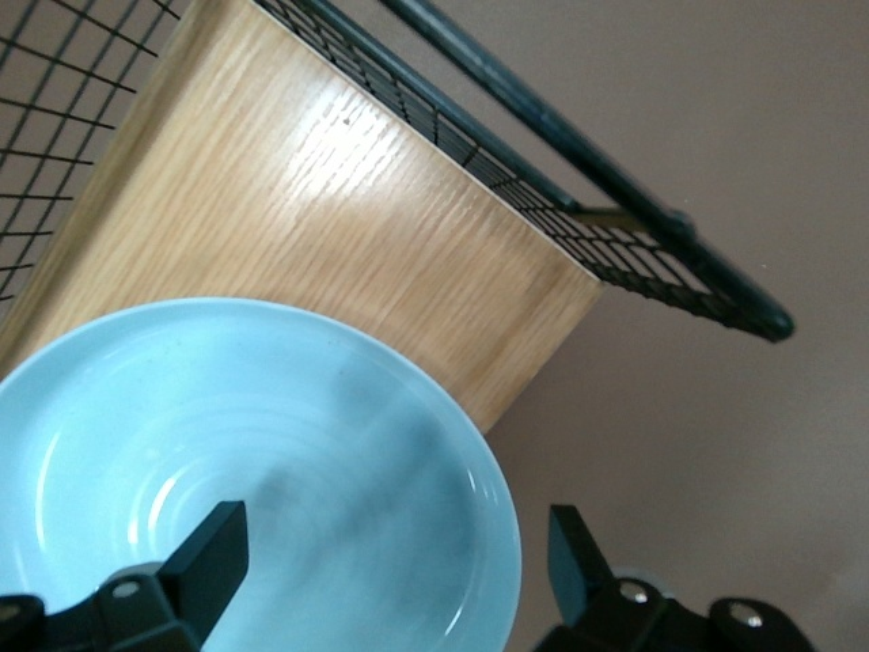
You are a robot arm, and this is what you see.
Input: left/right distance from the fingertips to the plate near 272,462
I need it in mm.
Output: 45 to the left
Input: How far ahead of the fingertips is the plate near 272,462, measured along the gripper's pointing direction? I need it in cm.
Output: 1.6
